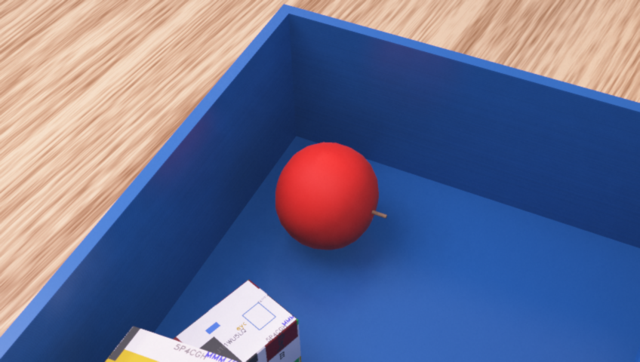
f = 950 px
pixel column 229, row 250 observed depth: 65.8 cm.
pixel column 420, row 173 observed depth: 69.9 cm.
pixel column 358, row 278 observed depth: 63.8 cm.
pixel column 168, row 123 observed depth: 75.4 cm.
